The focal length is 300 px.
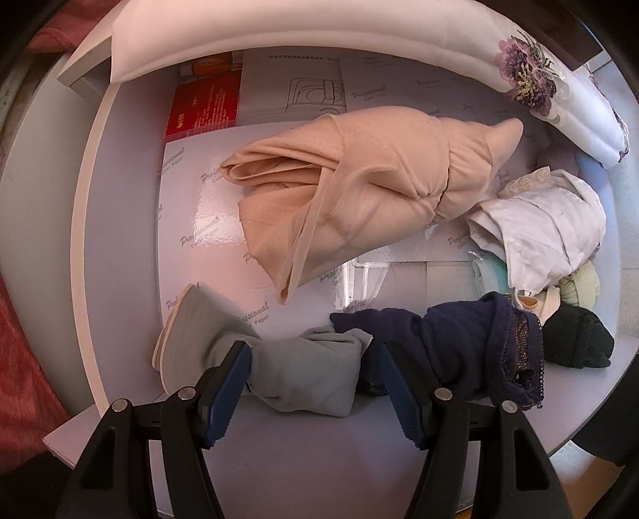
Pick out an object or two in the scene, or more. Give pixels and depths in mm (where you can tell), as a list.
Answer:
- dark navy lace garment (459,343)
- crumpled white cloth (539,232)
- large folded beige garment (360,176): 129 mm
- pale drawer (92,224): 137 mm

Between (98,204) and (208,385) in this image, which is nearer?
(208,385)

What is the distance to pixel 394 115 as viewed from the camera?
136 millimetres

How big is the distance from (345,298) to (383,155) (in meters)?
0.114

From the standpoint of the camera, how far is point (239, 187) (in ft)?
0.686

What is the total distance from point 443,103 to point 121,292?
31.9 cm

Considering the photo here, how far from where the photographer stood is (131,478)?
0.135 feet

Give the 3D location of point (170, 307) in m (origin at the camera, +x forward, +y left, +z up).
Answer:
(0.213, 0.120, -0.026)

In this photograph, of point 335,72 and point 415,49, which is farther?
point 335,72

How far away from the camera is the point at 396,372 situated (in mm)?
83

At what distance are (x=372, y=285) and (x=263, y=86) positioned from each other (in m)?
0.202

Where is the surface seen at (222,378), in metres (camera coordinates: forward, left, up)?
(0.081, 0.028, -0.032)

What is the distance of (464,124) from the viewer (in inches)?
5.84

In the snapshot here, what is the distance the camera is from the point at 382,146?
130 mm

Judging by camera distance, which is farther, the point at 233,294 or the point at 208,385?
the point at 233,294

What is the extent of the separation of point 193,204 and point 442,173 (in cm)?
18.6

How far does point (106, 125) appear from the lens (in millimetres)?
135

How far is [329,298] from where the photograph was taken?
212 millimetres
